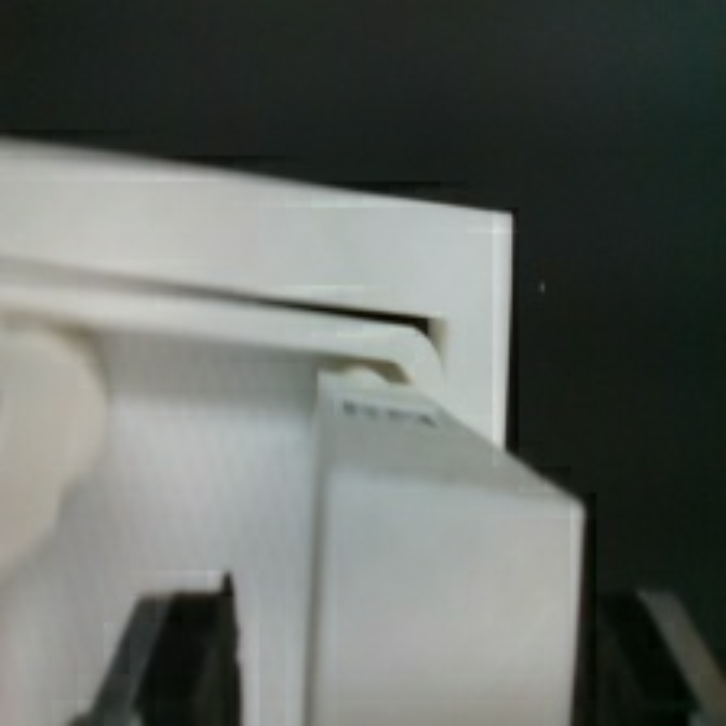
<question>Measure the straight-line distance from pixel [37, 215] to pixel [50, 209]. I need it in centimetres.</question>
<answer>0.4</answer>
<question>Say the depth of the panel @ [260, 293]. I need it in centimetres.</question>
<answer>16.0</answer>
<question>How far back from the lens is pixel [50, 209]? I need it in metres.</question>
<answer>0.155</answer>
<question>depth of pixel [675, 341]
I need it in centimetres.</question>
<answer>20.1</answer>
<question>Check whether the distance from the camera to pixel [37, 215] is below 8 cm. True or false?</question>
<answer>false</answer>
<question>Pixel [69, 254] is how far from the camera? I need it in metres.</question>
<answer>0.155</answer>
